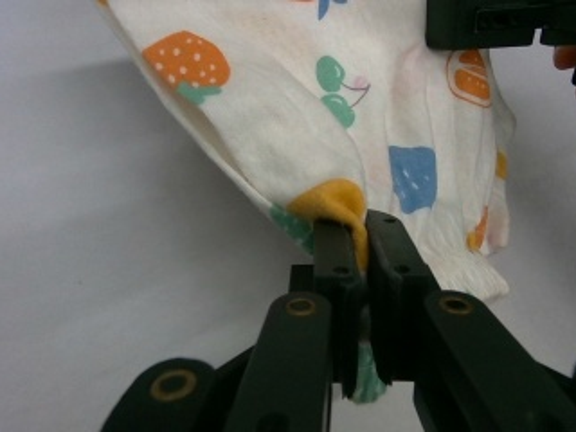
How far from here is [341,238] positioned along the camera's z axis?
0.302 ft

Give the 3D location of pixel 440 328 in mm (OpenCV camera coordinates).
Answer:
(25, 19, 62)

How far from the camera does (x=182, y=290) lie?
0.131m

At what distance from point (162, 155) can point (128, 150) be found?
1.1 cm

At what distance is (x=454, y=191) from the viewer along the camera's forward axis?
0.142 meters

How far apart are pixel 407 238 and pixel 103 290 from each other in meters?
0.091

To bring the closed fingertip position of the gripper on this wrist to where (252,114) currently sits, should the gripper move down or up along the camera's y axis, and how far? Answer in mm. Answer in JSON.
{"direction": "up", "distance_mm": 31}

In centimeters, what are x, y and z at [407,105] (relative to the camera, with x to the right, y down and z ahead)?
(4.3, -4.0, 13.7)

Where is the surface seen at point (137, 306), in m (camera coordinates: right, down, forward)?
(-0.046, 0.028, 0.125)

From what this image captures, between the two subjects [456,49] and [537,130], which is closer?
[456,49]

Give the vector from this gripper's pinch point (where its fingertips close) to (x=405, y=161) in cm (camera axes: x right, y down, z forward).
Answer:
(2.1, -2.5, 2.1)

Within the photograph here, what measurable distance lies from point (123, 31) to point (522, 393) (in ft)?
0.344

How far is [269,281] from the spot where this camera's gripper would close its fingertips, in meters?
0.045

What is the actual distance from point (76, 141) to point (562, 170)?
0.919 ft

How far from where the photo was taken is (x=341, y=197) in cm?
9.8

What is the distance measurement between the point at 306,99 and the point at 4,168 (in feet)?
0.305

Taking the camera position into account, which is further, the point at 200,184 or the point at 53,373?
the point at 200,184

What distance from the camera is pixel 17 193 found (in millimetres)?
122

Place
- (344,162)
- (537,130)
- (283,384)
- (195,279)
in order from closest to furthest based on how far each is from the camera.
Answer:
(283,384)
(344,162)
(195,279)
(537,130)

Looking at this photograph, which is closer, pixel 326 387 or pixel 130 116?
pixel 326 387

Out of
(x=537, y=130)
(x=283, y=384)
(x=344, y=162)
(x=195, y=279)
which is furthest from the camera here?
(x=537, y=130)

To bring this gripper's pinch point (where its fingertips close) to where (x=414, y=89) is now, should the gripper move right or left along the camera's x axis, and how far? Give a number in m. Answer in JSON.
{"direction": "right", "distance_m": 0.026}

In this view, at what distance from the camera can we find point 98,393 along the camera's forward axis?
0.114 meters

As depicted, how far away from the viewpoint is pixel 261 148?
0.312 feet

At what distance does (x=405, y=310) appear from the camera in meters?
0.075

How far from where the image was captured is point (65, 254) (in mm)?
122

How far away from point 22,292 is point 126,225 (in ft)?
0.107
